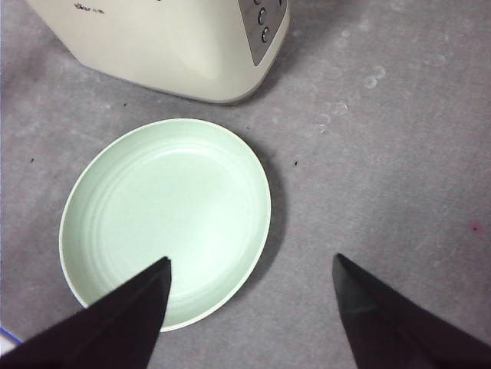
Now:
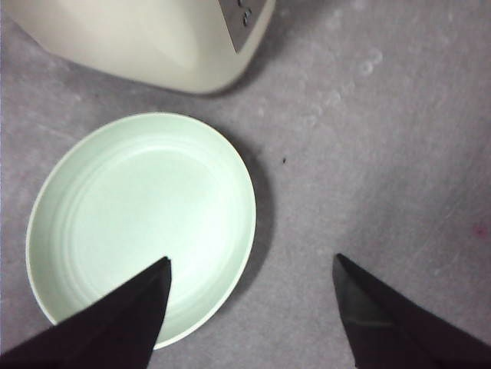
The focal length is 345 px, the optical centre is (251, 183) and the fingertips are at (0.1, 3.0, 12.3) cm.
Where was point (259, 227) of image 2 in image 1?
[272, 222]
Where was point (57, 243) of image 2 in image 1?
[86, 235]
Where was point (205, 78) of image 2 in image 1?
[225, 88]
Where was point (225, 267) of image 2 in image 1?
[240, 258]
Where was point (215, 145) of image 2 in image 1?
[234, 148]
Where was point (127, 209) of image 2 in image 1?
[151, 206]
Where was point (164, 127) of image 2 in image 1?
[187, 131]
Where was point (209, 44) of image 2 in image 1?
[231, 56]
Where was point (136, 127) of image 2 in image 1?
[161, 132]
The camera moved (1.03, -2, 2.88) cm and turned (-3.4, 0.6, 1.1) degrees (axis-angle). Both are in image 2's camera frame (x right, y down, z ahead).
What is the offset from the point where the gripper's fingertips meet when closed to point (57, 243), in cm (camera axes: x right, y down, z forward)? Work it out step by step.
Same point in image 1: (86, 235)
Lens distortion: small
With the camera's turn undone = (86, 235) rotated by (3.4, -0.6, -1.1) degrees = (84, 218)
Shift in x = 84 − 57 = 27 px
Pixels from centre = 84 − 251 = -167 px
Depth = (focal length × move right − pixels from centre × move ahead) / shift = (345 × 1.03 − (-167) × 2.88) / 27 = (355.35 − (-480.96)) / 27 = 836.31 / 27 = 31.0 cm
Right of the camera ≈ -17.3 cm
Down from the camera ≈ 5.3 cm
Offset = (right, down, depth) − fingertips = (-17.3, 5.3, 31.0) − (0.1, 3.0, 12.3) = (-17.4, 2.3, 18.7) cm
Is that point where the fingertips would close? no
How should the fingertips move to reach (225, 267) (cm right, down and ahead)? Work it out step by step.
Same point in image 1: (240, 258)
Lens distortion: small
With the camera's turn undone = (240, 258) rotated by (3.4, -0.6, -1.1) degrees = (238, 237)
Shift in y = 237 − 267 = -30 px
Pixels from centre = 237 − 183 = 54 px
Depth = (focal length × move down − pixels from centre × move ahead) / shift = (345 × (-2) − 54 × 2.88) / (-30) = (-690 − 155.52) / (-30) = -845.52 / (-30) = 28.2 cm
Right of the camera = (x − centre x) × depth / focal length = (225 − 251) × 28.2 / 345 = -2.1 cm
Down from the camera = (y − centre y) × depth / focal length = (267 − 183) × 28.2 / 345 = 6.9 cm
Offset = (right, down, depth) − fingertips = (-2.1, 6.9, 28.2) − (0.1, 3.0, 12.3) = (-2.2, 3.9, 15.9) cm
Is that point where the fingertips would close? no
